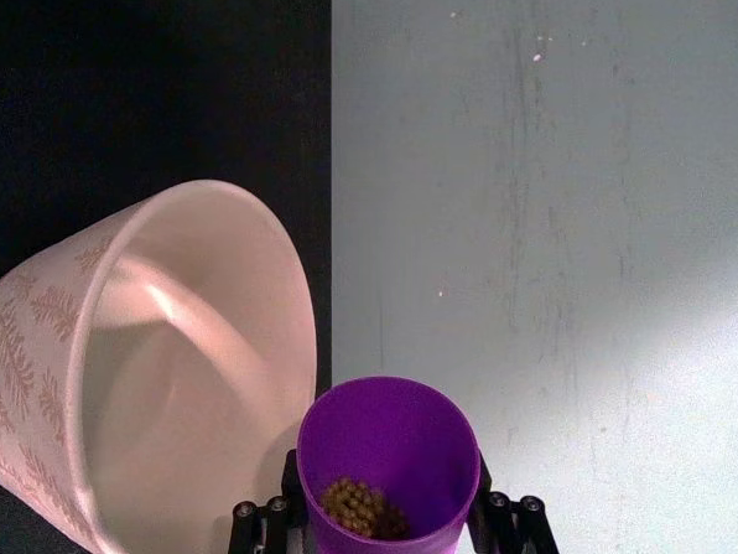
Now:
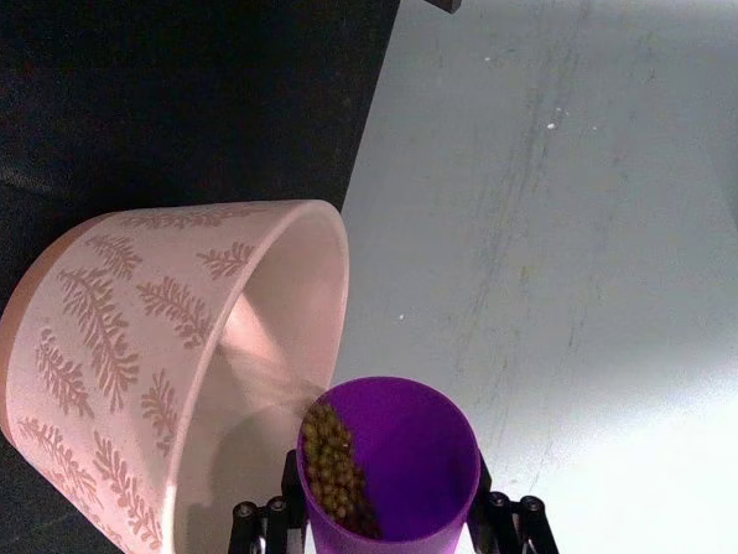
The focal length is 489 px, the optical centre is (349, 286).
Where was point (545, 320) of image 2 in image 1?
[588, 255]
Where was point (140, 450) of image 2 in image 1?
[48, 447]
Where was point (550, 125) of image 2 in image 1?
[536, 57]
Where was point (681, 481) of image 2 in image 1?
out of view
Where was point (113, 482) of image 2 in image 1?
[44, 486]
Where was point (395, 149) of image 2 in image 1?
[388, 132]
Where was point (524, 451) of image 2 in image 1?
[605, 396]
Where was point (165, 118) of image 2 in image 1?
[81, 156]
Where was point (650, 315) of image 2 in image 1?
[702, 217]
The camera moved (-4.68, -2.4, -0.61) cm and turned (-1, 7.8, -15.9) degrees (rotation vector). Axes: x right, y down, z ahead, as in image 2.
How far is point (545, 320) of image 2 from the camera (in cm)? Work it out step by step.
Same point in image 1: (588, 255)
Lens distortion: small
Without the rotation = (588, 255) rotated by (1, -7.8, 15.9) degrees = (512, 303)
Disparity in x = 512 - 545 = -33 px
Pixels from centre = 512 - 349 = 163 px
Depth = (focal length * move right - pixels from centre * move ahead) / disparity = (489 * (-4.68) - 163 * (-0.61)) / (-33) = (-2288.52 - (-99.43)) / (-33) = -2189.09 / (-33) = 66.3 cm
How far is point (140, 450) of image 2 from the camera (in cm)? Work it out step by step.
Same point in image 1: (48, 447)
Lens distortion: small
Without the rotation = (48, 447) rotated by (1, -7.8, 15.9) degrees = (-87, 347)
Disparity in x = -87 - 140 = -227 px
Pixels from centre = -87 - 349 = -436 px
Depth = (focal length * move right - pixels from centre * move ahead) / disparity = (489 * (-4.68) - (-436) * (-0.61)) / (-227) = (-2288.52 - 265.96) / (-227) = -2554.48 / (-227) = 11.3 cm
